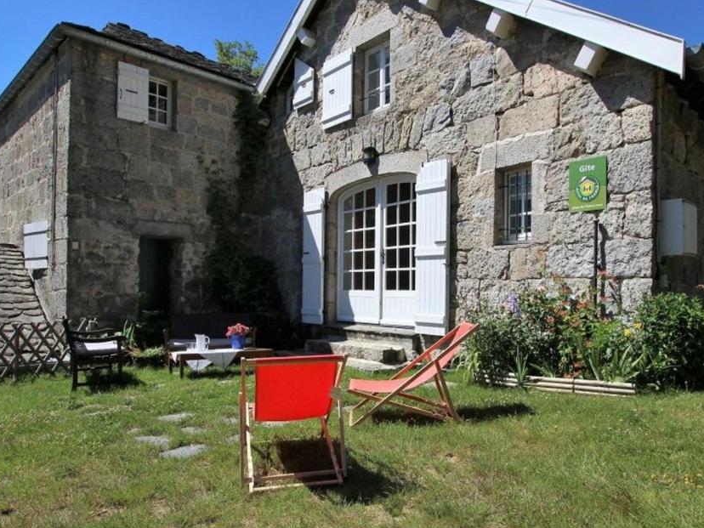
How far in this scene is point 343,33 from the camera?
8.94 metres

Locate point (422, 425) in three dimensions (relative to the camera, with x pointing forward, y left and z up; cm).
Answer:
(443, -54, -124)

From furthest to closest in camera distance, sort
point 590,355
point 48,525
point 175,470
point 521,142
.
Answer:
point 521,142 → point 590,355 → point 175,470 → point 48,525

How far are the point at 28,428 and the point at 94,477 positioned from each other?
149cm

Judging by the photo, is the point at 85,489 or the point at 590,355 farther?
the point at 590,355

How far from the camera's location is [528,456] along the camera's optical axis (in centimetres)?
362

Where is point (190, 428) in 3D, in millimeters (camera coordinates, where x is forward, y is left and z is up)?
(4627, 1279, -1296)

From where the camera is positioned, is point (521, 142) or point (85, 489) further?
point (521, 142)

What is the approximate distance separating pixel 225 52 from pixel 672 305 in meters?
24.0

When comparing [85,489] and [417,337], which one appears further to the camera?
[417,337]

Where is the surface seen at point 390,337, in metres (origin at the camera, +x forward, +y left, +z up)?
(7.83, -0.53, -1.00)

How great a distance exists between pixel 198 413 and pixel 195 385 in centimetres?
135

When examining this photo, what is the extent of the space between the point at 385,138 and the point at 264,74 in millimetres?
3348

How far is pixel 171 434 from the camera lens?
14.5ft

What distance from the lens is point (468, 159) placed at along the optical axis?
23.2 ft

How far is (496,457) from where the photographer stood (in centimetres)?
362

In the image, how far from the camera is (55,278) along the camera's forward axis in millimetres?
8543

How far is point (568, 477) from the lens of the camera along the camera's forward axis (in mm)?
3235

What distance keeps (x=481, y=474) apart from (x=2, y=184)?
429 inches

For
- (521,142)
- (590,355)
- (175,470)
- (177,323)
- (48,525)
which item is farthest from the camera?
(177,323)

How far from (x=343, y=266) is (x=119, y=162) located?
12.4 ft

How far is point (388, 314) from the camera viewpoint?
26.8 feet

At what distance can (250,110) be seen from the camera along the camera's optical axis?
409 inches
